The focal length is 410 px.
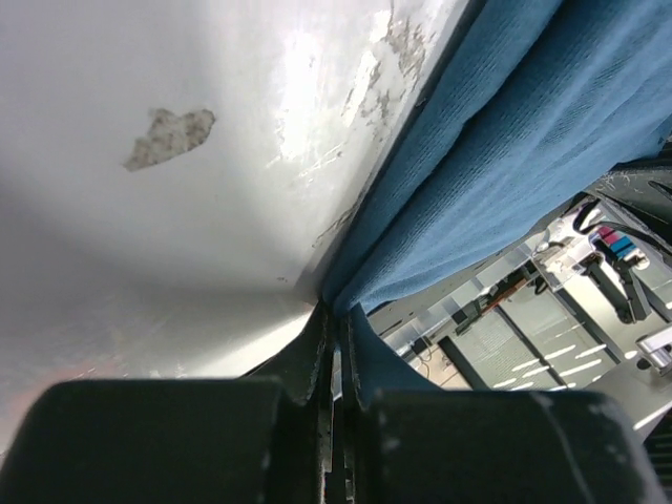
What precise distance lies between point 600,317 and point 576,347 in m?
0.385

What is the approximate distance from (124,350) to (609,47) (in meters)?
0.109

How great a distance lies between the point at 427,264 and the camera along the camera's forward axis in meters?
0.148

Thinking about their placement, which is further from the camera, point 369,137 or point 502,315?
point 502,315

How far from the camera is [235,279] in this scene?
0.090 m

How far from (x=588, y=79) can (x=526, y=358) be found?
4.414 metres

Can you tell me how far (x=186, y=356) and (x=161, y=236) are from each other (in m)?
0.060

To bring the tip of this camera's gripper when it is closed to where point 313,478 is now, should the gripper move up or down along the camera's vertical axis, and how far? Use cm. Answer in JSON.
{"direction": "down", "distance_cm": 1.8}

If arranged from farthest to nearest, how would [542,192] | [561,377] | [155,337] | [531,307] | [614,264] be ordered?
[531,307] → [561,377] → [614,264] → [542,192] → [155,337]

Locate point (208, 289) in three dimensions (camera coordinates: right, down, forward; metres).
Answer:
(-0.028, 0.007, 0.085)

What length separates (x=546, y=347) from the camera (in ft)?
13.385

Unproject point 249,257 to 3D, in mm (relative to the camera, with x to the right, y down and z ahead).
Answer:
(-19, 1, 85)

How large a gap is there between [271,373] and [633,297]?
1542 mm

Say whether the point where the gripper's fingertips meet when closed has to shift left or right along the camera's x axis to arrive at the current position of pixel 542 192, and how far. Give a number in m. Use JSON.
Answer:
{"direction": "right", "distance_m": 0.080}

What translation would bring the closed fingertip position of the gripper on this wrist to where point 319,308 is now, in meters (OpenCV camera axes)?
(-0.005, -0.002, -0.024)

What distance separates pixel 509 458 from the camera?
0.030 meters

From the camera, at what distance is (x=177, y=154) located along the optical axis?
0.164 feet

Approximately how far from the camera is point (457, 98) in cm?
7.3

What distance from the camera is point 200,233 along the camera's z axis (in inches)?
2.62

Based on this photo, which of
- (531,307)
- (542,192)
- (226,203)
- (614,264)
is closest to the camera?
(226,203)

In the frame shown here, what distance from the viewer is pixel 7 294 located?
51mm

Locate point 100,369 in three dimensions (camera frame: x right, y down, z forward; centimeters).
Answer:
(-5.0, 2.4, 8.5)

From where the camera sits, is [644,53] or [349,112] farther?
[644,53]

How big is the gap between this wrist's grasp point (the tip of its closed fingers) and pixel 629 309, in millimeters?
1512

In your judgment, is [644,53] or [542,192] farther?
[542,192]

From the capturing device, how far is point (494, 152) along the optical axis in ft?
0.276

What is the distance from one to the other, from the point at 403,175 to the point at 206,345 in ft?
0.232
